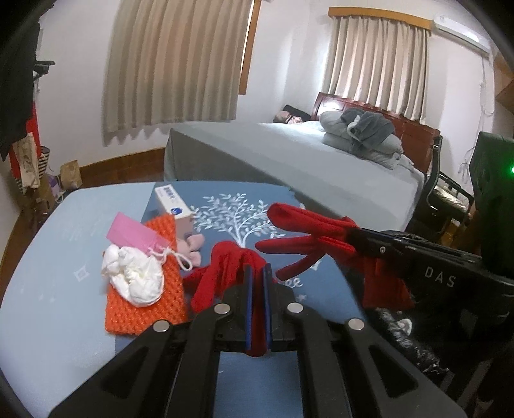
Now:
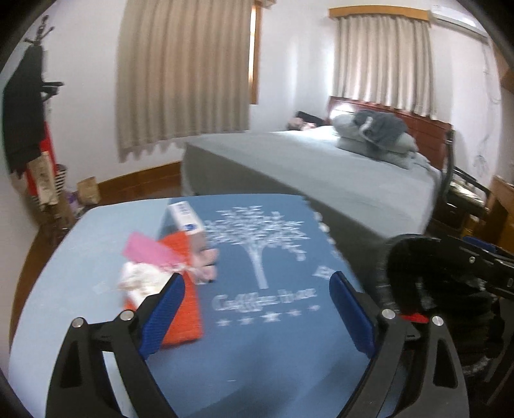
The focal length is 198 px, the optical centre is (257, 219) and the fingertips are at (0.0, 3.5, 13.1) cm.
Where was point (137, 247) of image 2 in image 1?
[121, 229]
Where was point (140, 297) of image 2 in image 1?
[125, 283]
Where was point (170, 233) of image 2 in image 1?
[155, 217]
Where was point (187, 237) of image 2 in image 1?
[173, 221]
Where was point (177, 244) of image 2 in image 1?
[162, 228]
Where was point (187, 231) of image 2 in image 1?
[173, 215]
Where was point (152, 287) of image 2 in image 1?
[136, 273]
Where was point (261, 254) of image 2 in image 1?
[246, 242]
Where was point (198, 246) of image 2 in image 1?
[184, 231]
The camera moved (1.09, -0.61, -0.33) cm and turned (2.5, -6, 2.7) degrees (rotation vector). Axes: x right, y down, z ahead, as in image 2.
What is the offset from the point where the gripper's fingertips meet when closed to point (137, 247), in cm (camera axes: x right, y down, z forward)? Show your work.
Match in image 1: (121, 229)
Lens distortion: too large to triangulate
Estimated depth: about 21.1 cm
Right of the camera: about -14.9 cm
Down from the camera: about 3.4 cm
From the fingertips = (right, down, depth) - fingertips = (-14.9, 3.4, 21.1) - (0.0, 3.5, 13.1) = (-14.9, -0.1, 8.0) cm
Between the fingers? no
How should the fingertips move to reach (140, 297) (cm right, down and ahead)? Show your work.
Match in image 1: (125, 283)
Lens distortion: too large to triangulate
Estimated depth: about 16.5 cm
Right of the camera: about -11.9 cm
Down from the camera: about 7.9 cm
From the fingertips = (right, down, depth) - fingertips = (-11.9, 7.9, 16.5) - (0.0, 3.5, 13.1) = (-11.9, 4.4, 3.4) cm
Between the fingers? no
